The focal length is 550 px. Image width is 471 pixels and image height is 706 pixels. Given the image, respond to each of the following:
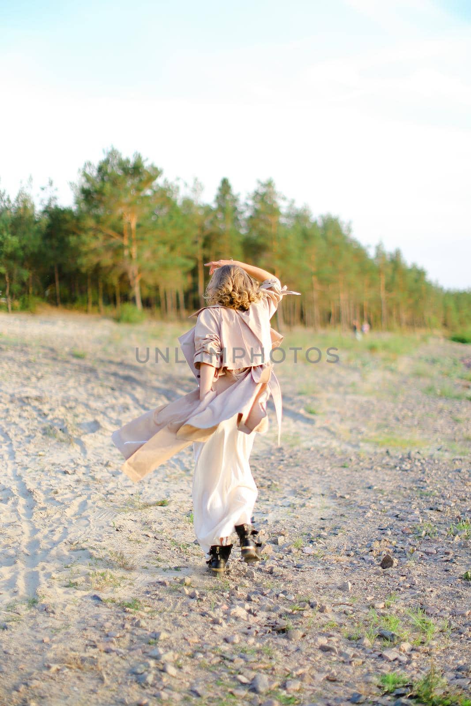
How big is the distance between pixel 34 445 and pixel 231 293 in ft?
14.3

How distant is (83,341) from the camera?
52.4 feet

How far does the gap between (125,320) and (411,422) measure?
15365 millimetres

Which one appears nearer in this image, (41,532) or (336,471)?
(41,532)

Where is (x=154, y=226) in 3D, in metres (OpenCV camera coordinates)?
(-4.27, -6.69, 29.28)

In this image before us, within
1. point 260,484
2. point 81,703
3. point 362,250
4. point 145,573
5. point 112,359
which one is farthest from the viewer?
point 362,250

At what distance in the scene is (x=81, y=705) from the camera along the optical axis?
2479 mm

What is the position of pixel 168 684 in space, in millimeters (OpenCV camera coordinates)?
(-322, 1591, 2654)

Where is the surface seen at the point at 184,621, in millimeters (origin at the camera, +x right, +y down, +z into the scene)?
(-306, 1601, 3305)

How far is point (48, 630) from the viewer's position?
3.13 metres

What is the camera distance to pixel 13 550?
4328 mm

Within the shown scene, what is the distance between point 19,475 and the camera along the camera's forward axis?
20.2 ft

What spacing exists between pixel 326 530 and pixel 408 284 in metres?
69.7

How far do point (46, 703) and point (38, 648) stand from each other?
1.60ft

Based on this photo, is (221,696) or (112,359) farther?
(112,359)

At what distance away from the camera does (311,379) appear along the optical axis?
55.1ft

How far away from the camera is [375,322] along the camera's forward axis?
78188mm

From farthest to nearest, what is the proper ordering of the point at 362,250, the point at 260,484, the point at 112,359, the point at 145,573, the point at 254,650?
the point at 362,250 → the point at 112,359 → the point at 260,484 → the point at 145,573 → the point at 254,650

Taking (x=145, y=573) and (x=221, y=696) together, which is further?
(x=145, y=573)

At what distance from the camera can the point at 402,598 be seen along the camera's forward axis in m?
3.82

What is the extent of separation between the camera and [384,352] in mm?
30094

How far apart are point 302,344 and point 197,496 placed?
83.7ft

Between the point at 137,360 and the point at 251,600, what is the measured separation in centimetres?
1178
